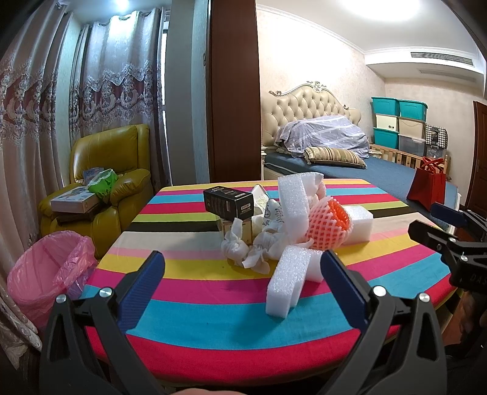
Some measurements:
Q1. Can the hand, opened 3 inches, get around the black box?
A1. yes

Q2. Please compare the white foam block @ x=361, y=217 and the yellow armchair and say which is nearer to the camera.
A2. I'd say the white foam block.

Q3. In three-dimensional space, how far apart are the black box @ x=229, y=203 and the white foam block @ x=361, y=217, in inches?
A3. They're about 9.1 inches apart.

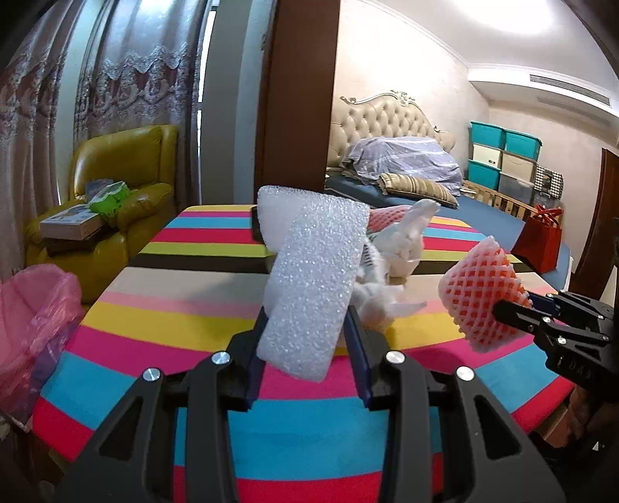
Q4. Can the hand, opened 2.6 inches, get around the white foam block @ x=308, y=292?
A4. yes

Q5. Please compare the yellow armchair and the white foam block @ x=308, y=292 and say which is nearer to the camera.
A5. I'd say the white foam block.

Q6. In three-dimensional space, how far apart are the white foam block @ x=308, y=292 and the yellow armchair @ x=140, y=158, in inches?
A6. They're about 62.8 inches apart.

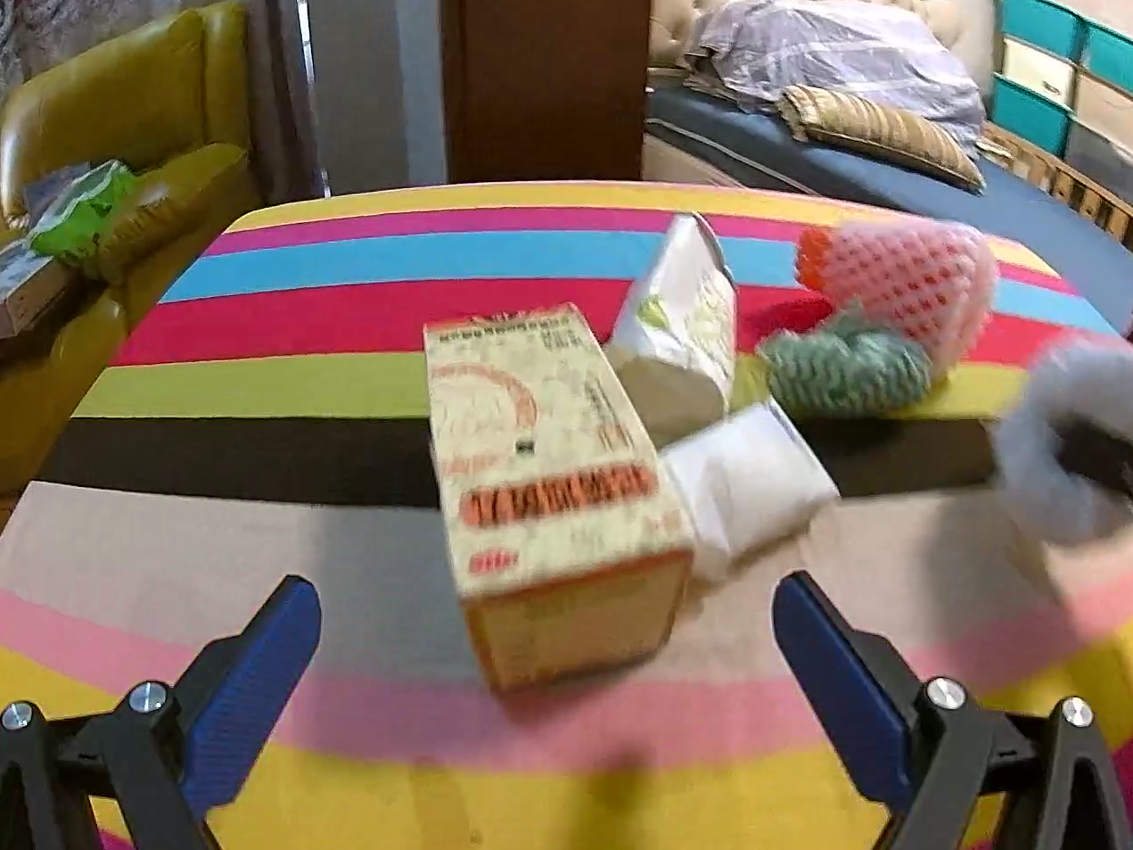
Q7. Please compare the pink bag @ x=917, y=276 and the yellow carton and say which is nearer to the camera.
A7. I'd say the yellow carton.

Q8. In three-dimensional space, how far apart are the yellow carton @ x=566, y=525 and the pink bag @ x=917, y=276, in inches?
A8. They're about 7.3 inches apart.

